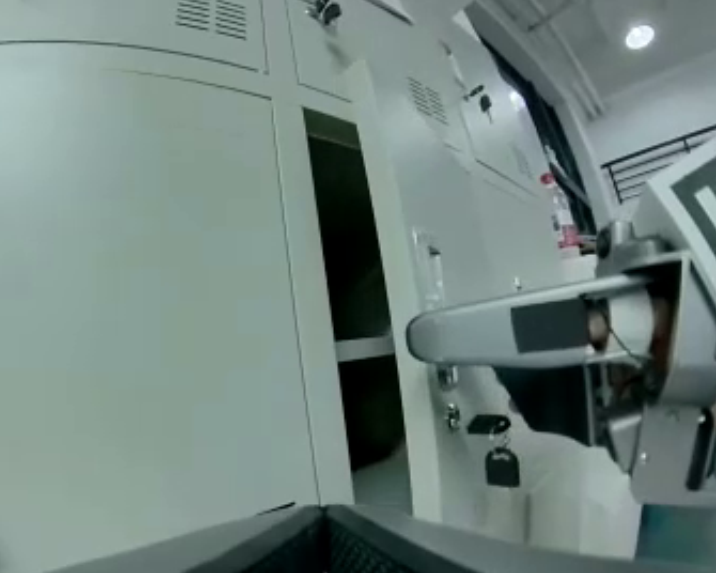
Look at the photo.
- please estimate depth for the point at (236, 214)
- 0.209 metres
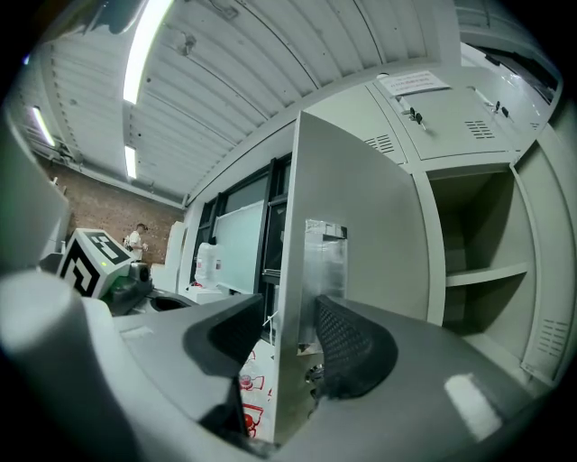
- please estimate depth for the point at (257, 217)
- 1.811 metres
